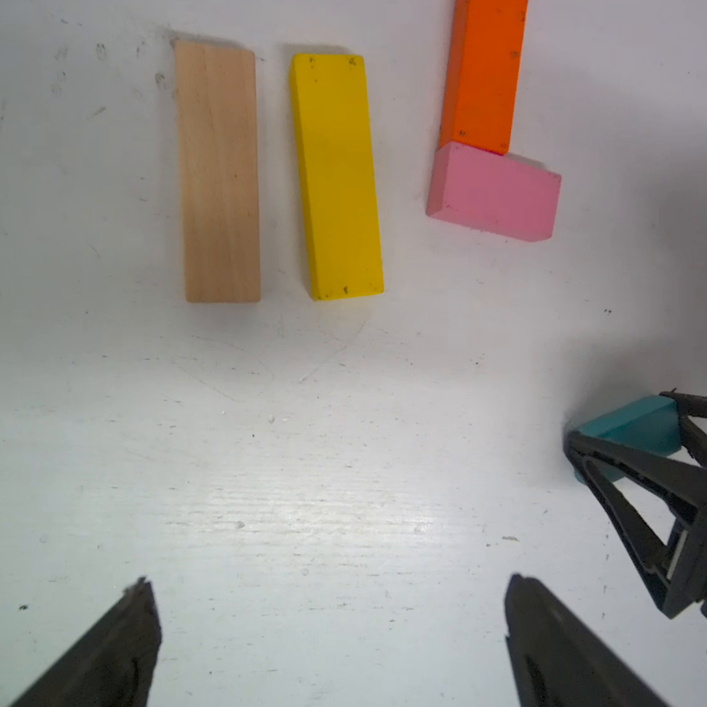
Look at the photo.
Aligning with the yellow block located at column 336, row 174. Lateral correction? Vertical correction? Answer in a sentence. The horizontal and vertical correction to target the yellow block located at column 336, row 174 is 0.2 cm to the left and 7.3 cm up.
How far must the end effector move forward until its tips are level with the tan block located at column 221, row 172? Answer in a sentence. The tan block located at column 221, row 172 lies ahead of the gripper tips, along the gripper axis, by 11.6 cm.
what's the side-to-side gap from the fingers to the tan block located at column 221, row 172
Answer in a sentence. The sideways correction needed to align the end effector with the tan block located at column 221, row 172 is 4.7 cm to the left.
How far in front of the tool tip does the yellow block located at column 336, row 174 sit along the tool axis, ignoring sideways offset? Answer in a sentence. The yellow block located at column 336, row 174 lies ahead of the gripper tips, along the gripper axis, by 12.3 cm.
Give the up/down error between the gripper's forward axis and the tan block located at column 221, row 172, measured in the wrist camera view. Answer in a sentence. The vertical component of the tan block located at column 221, row 172's offset from the gripper axis, in the wrist image, is 7.4 cm up.
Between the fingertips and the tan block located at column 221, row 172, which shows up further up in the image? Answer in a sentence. The tan block located at column 221, row 172 is further up in the image.
